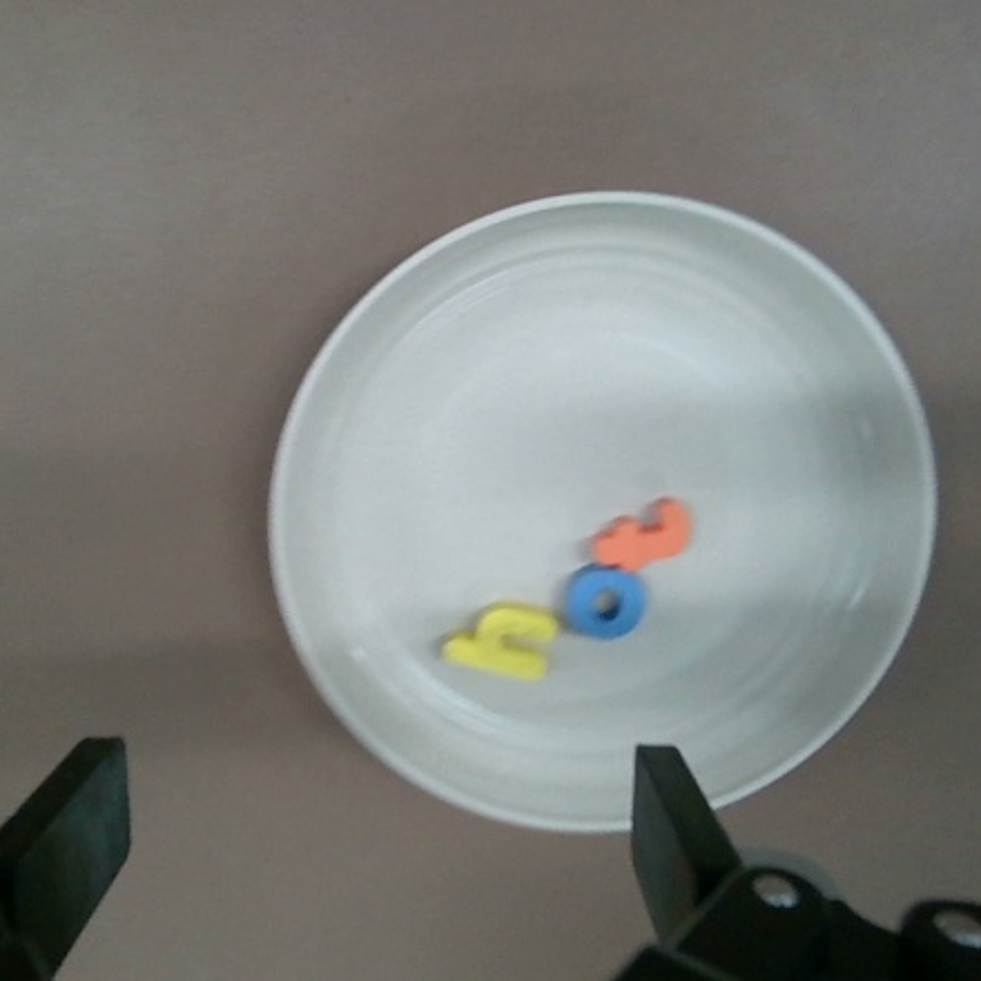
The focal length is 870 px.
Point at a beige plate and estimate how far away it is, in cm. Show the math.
Pixel: (574, 380)
Opposite edges: (277, 594), (925, 428)
Span in the image = sqrt((925 - 277)**2 + (594 - 428)**2) = 669 px
True span ~ 19.9 cm
Distance from the camera = focal length * true span / span in the image = 870 * 19.9 / 669 = 25.9 cm
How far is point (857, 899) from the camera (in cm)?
30.5
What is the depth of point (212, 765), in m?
0.303
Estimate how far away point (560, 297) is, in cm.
26.3
